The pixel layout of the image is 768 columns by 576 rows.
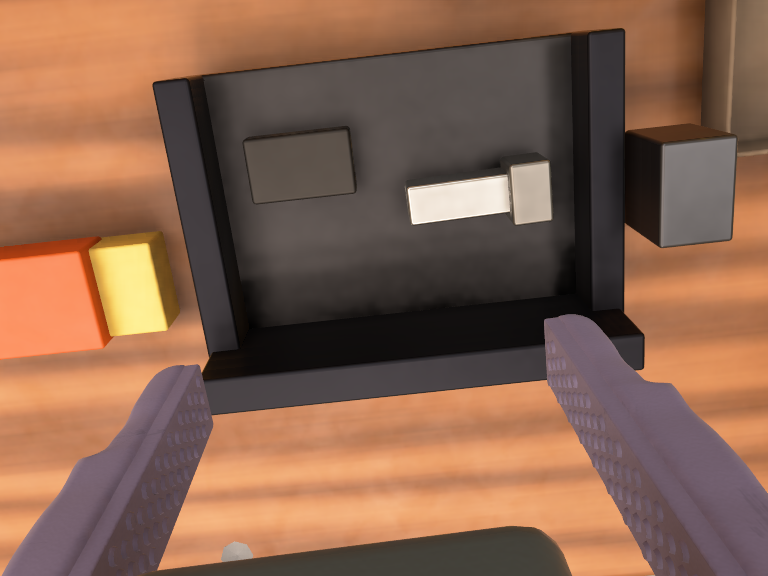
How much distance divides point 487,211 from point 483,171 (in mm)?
23

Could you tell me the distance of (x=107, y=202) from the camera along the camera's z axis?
0.425 m

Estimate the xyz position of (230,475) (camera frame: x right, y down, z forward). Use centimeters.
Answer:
(-10.7, 13.0, 48.9)

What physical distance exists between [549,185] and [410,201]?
0.070 meters

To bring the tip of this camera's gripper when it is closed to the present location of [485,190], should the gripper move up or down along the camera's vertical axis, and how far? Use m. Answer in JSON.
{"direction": "up", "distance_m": 0.070}

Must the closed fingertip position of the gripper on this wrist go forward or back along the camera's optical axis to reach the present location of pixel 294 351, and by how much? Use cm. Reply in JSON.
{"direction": "forward", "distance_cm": 19.8}

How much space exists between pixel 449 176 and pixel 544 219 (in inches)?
2.14

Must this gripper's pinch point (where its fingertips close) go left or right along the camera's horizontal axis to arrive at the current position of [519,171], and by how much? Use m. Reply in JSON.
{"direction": "right", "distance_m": 0.069}

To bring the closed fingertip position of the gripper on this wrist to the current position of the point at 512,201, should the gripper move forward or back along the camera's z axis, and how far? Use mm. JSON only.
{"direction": "forward", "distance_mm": 188}

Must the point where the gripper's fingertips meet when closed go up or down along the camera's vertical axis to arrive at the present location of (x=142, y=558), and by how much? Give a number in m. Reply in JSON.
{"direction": "down", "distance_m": 0.024}

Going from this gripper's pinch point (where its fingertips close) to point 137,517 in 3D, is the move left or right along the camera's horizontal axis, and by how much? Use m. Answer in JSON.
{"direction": "left", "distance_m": 0.039}

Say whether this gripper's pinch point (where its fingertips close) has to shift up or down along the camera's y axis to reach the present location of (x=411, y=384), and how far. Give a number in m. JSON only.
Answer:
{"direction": "down", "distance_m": 0.027}

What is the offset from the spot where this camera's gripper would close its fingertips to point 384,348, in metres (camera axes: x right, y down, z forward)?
(0.002, 0.011, 0.189)

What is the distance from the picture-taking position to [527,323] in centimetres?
36.7

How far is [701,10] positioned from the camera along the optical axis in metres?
0.396

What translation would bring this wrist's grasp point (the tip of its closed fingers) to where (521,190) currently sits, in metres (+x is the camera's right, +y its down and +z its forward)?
(0.071, -0.069, 0.186)

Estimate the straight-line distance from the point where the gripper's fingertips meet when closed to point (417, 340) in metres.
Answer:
0.195

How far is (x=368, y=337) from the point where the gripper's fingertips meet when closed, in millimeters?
205

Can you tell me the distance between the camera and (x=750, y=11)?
393 mm

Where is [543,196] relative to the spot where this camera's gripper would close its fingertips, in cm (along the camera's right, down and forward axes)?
(8.2, -6.6, 18.7)
